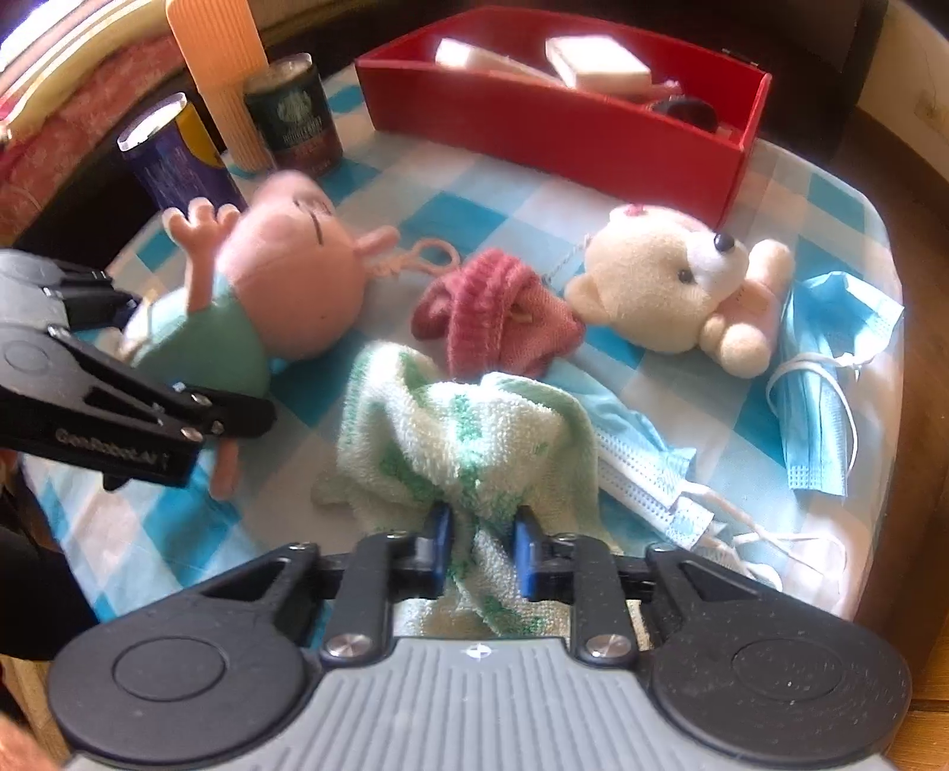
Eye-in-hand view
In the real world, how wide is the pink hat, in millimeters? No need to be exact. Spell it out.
Forty-nine millimetres.
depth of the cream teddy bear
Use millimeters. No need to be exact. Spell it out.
One hundred sixty-five millimetres.
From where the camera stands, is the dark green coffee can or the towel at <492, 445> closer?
The towel.
